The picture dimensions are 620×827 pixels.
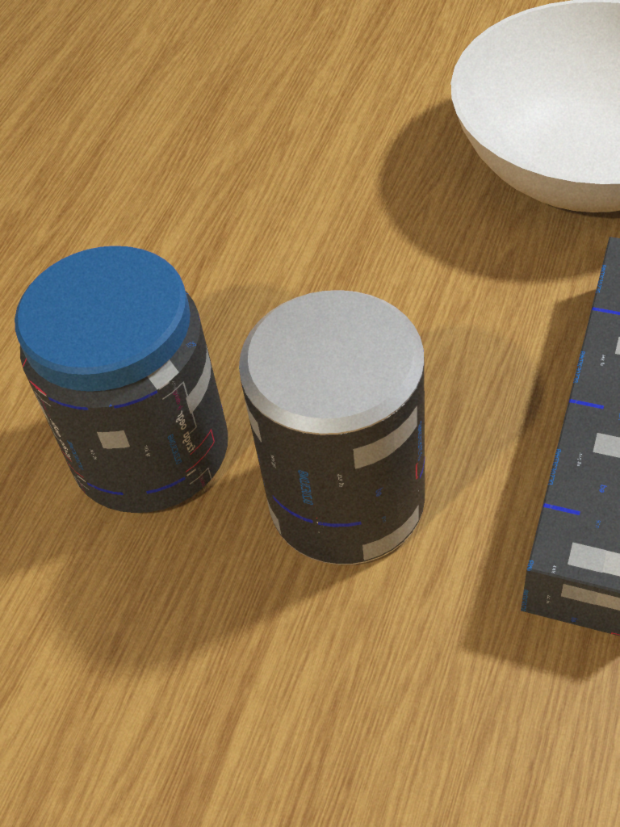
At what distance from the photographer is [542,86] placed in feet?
2.19

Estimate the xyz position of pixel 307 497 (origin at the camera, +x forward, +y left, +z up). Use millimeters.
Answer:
(454, 1, -35)

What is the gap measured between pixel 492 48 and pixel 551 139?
0.210 feet

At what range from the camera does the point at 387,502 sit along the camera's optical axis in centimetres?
46.2

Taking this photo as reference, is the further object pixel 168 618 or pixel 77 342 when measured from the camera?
pixel 168 618

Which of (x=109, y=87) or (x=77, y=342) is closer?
(x=77, y=342)

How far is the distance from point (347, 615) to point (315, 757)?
6.5 centimetres

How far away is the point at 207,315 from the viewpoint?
1.968ft

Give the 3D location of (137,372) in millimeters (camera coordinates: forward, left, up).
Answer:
(447, 71, 17)

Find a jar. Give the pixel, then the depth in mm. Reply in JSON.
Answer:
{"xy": [123, 377], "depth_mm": 445}

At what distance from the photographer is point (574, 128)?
2.165 feet

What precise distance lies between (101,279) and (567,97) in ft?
1.13

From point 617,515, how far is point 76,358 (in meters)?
0.23

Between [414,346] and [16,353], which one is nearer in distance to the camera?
[414,346]

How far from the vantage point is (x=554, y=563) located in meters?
0.45

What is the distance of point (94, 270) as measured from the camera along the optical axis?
1.552ft

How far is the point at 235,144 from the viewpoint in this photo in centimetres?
68.5

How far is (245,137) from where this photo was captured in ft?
2.26
